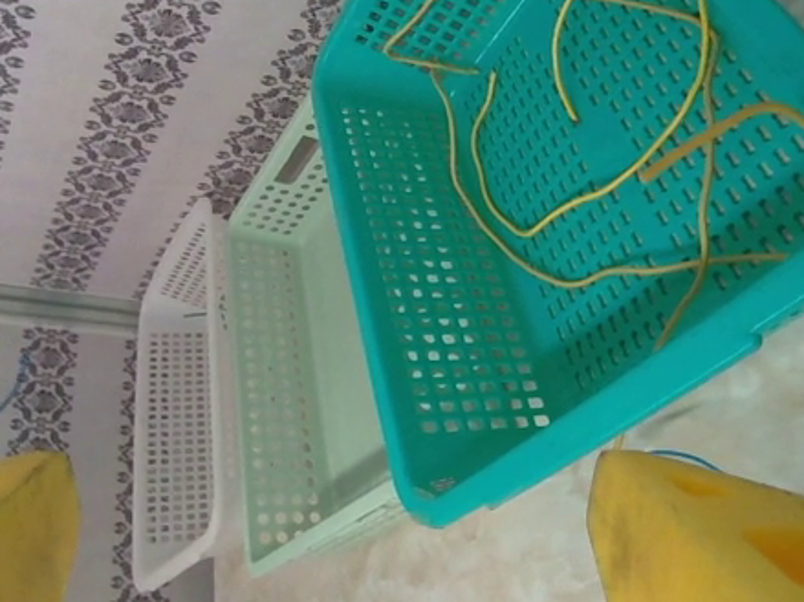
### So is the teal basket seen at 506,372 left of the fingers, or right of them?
right

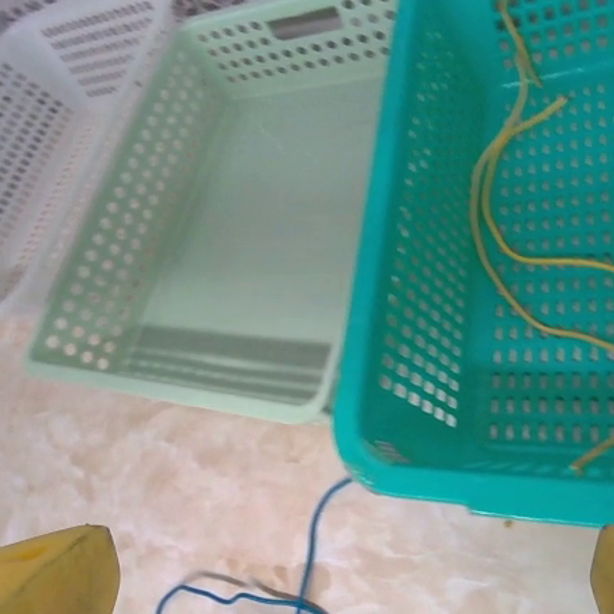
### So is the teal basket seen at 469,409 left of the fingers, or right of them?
right

